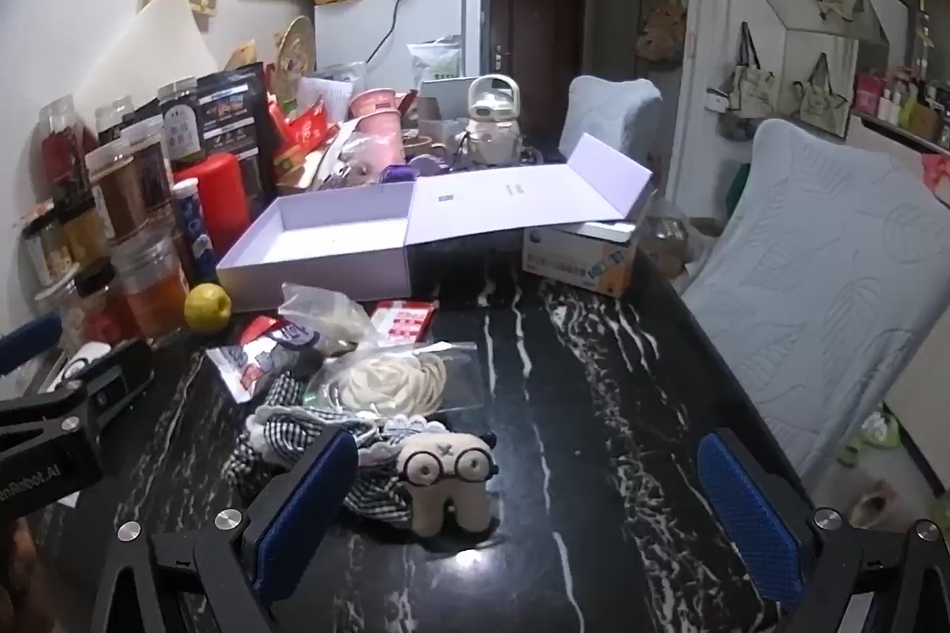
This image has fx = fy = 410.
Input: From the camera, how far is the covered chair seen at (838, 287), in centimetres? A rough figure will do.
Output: About 44 cm
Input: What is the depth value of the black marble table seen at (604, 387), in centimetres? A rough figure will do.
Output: About 32 cm
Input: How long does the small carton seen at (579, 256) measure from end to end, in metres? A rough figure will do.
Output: About 0.12 m
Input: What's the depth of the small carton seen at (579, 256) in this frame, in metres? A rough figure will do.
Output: About 0.43 m
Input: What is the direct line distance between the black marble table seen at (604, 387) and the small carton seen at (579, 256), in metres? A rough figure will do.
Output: About 0.16 m
